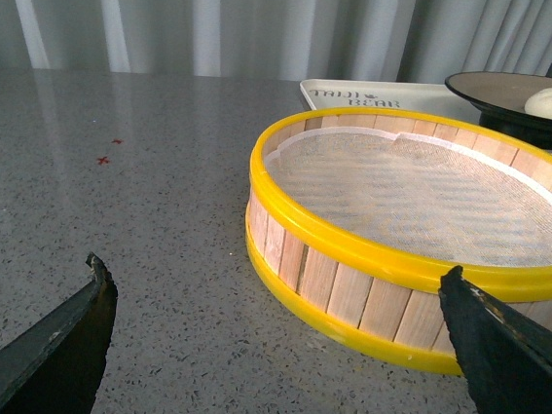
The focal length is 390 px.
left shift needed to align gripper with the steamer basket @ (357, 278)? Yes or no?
no
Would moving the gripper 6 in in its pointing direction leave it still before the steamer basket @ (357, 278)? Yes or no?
no
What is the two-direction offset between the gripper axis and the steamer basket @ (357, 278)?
right 1.9 in and down 2.3 in
